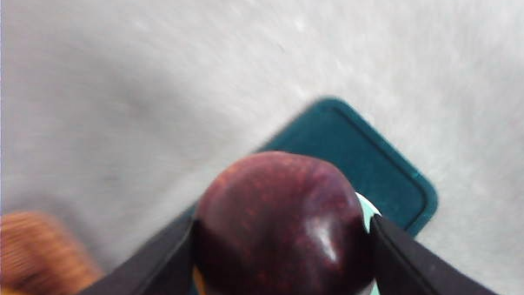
[request] Project the fingertip-to-dark tray located at [348, 140] vector onto the approach axis: how long is it (millimeters)?
[reply] 281 mm.
[request] What's the distance to the plum located at [281, 245] from the camera position (millimeters)?
[reply] 102 mm.
[request] Which way, and how far, should the hand shift sideways to be centered on the dark tray located at [348, 140] (millimeters)?
[reply] Right by 66 mm.
